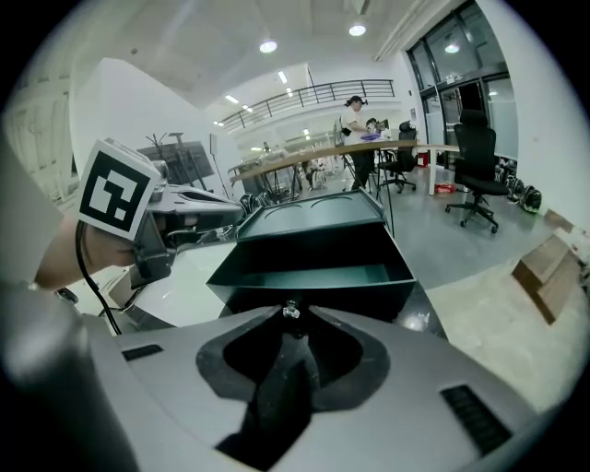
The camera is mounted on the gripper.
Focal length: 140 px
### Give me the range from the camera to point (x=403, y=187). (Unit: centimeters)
~206.1 cm

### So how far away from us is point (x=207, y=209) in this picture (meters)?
~0.147 m

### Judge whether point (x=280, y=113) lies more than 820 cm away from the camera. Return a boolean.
false

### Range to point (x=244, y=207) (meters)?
~2.436 m

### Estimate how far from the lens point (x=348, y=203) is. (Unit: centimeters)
~24.1 cm

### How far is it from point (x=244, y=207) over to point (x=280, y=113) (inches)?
~169.9 in

